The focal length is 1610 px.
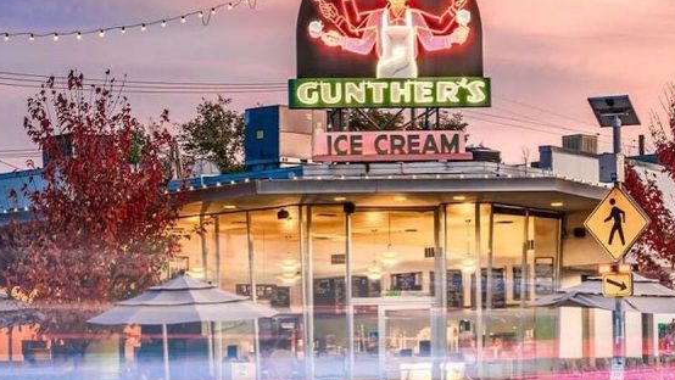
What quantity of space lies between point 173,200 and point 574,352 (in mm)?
11492

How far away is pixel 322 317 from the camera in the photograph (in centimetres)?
3536

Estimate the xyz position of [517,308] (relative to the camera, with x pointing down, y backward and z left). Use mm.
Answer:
(2719, -36607, -4112)

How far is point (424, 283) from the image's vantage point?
35470 millimetres

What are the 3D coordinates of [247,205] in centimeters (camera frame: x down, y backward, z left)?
(34, -3550, 197)

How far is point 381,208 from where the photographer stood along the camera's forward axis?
35329mm

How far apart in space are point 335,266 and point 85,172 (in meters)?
6.09

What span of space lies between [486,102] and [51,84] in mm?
9381

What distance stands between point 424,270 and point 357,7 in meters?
6.14

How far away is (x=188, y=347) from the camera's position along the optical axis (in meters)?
37.7

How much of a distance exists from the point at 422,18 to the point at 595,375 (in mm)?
8838

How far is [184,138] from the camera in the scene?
7752cm

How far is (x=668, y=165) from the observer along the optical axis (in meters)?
36.9

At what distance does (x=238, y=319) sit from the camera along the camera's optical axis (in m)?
28.9

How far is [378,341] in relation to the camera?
35.2 metres

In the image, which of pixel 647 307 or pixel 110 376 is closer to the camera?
pixel 647 307

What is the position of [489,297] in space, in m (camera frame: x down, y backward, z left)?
(2.41, -35.79, -3.39)

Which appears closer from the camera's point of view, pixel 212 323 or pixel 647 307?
pixel 647 307

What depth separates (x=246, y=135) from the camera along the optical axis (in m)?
37.7

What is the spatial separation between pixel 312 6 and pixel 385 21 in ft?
5.56
